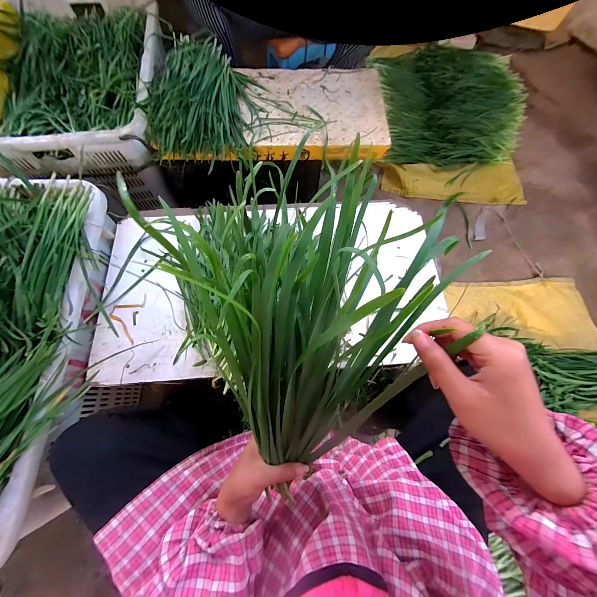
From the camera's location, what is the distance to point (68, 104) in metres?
0.703

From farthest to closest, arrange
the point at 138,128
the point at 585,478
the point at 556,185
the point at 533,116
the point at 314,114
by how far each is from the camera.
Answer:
1. the point at 533,116
2. the point at 556,185
3. the point at 314,114
4. the point at 138,128
5. the point at 585,478

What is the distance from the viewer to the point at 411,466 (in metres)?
0.361

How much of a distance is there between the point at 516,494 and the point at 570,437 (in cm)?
5.7

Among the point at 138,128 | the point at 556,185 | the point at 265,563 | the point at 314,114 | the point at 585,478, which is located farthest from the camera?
the point at 556,185

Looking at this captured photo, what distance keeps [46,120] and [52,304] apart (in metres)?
0.545

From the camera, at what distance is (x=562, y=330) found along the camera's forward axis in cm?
78.4

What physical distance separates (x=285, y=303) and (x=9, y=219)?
23.95 inches

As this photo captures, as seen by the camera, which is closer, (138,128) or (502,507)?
(502,507)

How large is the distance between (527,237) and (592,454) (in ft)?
3.164

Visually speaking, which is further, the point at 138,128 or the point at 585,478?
the point at 138,128

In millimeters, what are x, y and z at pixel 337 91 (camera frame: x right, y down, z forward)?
(111, -597, 728)

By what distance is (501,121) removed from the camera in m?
0.942

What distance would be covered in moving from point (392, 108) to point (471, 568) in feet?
4.115

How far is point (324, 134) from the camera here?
0.667 meters

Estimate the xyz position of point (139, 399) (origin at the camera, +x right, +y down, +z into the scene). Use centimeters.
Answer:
(-43.1, 27.2, 68.3)

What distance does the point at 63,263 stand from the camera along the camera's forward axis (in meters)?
0.454

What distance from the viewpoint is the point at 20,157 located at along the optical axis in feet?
1.911

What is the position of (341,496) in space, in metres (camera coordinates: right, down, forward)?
(0.055, 0.255, 0.326)

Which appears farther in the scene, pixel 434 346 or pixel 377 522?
pixel 377 522

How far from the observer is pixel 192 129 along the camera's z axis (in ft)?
2.088

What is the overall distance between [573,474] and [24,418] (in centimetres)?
61.5

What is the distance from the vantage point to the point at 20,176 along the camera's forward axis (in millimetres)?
498
